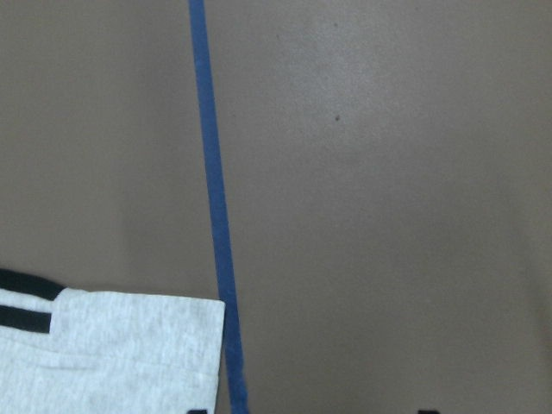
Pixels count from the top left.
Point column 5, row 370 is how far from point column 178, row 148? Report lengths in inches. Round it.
The distance is about 7 inches.
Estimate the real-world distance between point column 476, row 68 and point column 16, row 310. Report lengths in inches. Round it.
They're about 12 inches apart.
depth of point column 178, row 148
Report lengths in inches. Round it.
The depth is 10 inches.
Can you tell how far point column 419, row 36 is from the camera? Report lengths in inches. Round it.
Somewhere near 9 inches.
